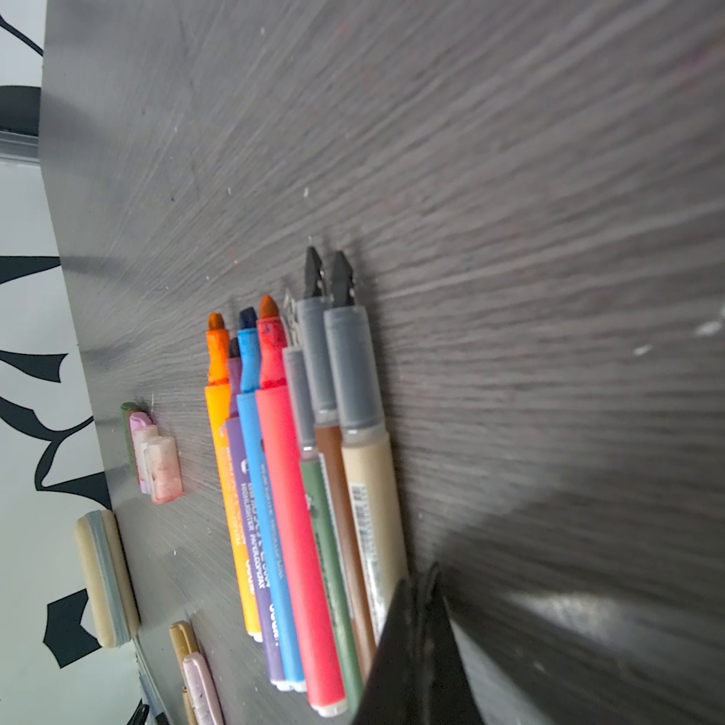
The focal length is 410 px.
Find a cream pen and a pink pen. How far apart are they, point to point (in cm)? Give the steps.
Cream pen: at (368, 461), depth ~ 9.3 cm
Pink pen: at (199, 683), depth ~ 28.9 cm
Difference across the image ~ 24.0 cm
Depth difference = 28.9 - 9.3 = 19.6 cm
Distance = sqrt(difference across the image**2 + depth difference**2) = sqrt(24.0**2 + 19.6**2) = 31.0 cm
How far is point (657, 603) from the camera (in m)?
0.062
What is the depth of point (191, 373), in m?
0.217
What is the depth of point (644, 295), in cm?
5.7
